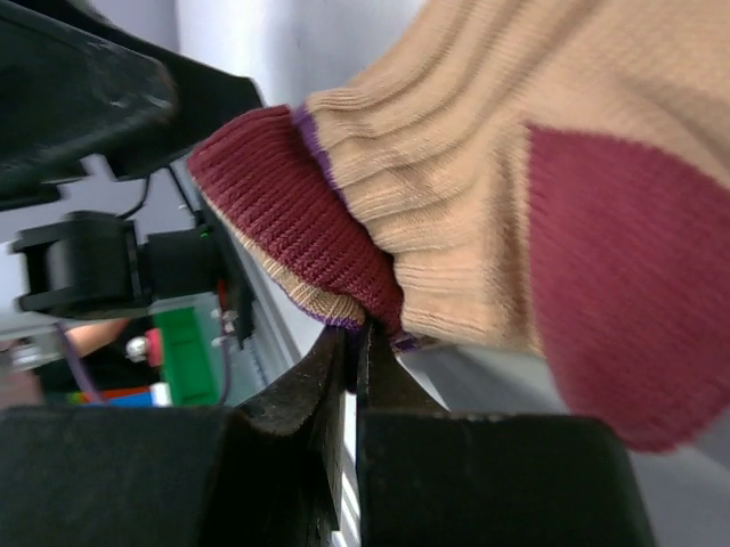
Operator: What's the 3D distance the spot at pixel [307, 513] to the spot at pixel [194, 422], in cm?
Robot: Roughly 3.9 centimetres in a straight line.
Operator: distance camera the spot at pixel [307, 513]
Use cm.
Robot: Maybe 6.4 centimetres.
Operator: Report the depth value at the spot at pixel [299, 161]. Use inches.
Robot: About 5.0 inches from the camera.
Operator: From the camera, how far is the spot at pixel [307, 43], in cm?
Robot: Looks like 18.4 centimetres.
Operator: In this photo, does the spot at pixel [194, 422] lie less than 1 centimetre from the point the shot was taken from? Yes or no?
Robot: no
